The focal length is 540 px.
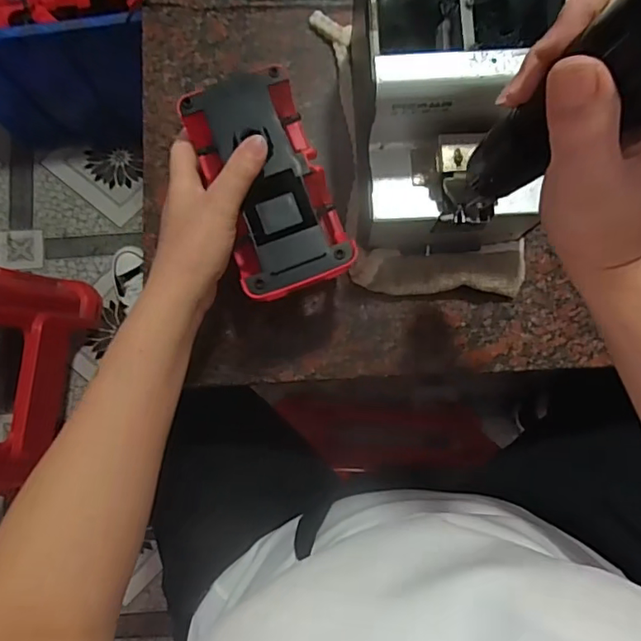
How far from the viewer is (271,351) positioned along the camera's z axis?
17.26 inches

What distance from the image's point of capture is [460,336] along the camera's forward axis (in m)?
0.443

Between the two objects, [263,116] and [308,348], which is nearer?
[263,116]

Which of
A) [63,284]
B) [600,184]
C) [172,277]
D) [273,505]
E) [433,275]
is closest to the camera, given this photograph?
[600,184]

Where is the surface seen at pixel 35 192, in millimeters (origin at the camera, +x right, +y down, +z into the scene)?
(-607, -274, 1159)

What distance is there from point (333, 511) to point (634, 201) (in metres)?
0.310

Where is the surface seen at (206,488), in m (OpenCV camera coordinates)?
(-0.119, 0.174, 0.564)

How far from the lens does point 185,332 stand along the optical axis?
34.8 centimetres

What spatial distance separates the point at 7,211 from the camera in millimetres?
1158

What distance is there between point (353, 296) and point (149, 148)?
21.7 cm

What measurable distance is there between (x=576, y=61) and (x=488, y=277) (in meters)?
0.274

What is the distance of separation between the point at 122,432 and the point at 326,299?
0.193m

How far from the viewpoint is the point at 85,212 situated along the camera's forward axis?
116.7cm

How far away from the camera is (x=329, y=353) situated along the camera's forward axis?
1.446ft

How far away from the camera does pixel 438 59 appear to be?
1.030 ft

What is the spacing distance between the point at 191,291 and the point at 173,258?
23 mm

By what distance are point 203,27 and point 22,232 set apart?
86.1 cm

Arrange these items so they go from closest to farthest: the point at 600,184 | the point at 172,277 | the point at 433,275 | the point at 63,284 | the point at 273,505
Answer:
the point at 600,184 < the point at 172,277 < the point at 433,275 < the point at 273,505 < the point at 63,284

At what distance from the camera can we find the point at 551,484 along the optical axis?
1.871 ft

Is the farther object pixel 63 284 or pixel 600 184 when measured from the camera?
pixel 63 284

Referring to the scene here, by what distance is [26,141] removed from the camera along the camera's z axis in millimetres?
1136

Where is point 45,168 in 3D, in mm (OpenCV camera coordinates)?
(-585, -325, 1159)
